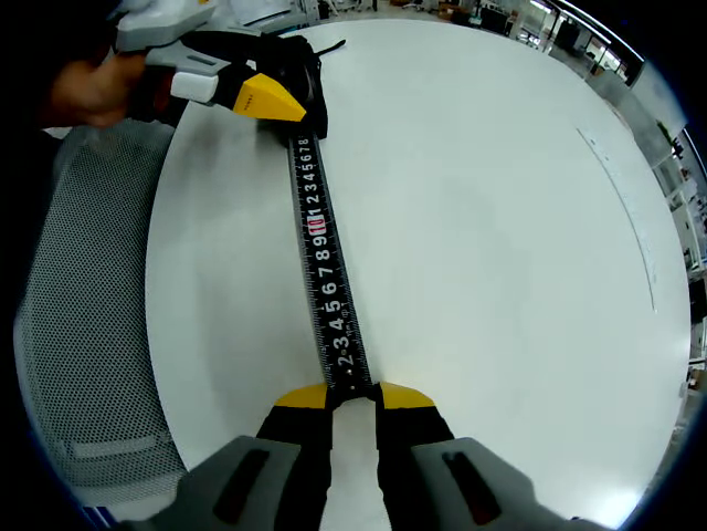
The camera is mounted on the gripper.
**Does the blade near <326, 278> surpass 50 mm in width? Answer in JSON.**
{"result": false}

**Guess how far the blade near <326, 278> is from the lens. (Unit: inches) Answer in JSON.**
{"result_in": 5.0}

